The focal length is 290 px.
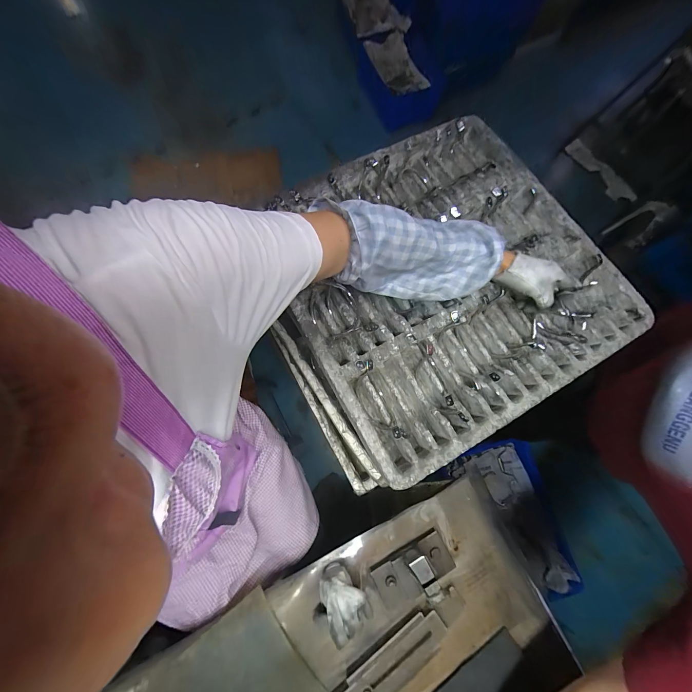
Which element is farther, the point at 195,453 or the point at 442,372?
the point at 442,372

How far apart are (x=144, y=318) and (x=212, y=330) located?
4.9cm

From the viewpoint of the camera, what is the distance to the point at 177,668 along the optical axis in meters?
0.467

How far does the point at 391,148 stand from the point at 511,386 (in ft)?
1.630

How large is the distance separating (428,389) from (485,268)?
0.216 metres

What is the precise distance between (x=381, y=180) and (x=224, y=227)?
0.500m

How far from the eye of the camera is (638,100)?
175.6 centimetres

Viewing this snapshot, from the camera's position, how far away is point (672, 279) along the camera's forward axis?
1186mm

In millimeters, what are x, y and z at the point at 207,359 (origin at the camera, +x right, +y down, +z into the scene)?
(-111, 10, 233)

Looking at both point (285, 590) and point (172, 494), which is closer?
point (172, 494)

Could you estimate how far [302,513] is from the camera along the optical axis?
60.3cm

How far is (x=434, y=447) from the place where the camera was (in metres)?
0.427

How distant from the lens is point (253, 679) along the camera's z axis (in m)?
0.467

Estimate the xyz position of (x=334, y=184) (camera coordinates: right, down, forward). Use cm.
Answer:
(-2.2, -31.3, 56.4)

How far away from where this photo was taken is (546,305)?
446 mm

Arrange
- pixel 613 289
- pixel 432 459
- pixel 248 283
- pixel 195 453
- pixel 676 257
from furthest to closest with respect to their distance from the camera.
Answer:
pixel 676 257 > pixel 613 289 > pixel 432 459 > pixel 195 453 > pixel 248 283

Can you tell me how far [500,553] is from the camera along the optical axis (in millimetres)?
521

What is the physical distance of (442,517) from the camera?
52.9 cm

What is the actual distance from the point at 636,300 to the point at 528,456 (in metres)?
0.845

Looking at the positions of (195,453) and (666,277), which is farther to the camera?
(666,277)

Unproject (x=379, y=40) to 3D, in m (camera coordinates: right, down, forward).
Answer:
(0.208, -1.889, 1.807)

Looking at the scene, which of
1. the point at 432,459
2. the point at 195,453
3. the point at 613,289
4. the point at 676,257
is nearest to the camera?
the point at 195,453

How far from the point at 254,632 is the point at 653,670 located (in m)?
0.529
